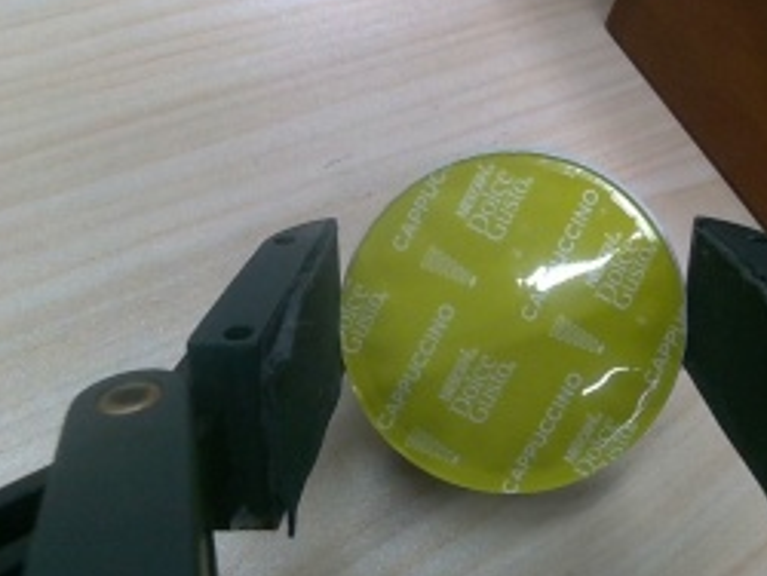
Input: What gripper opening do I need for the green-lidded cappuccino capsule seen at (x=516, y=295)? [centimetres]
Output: around 4.8 cm
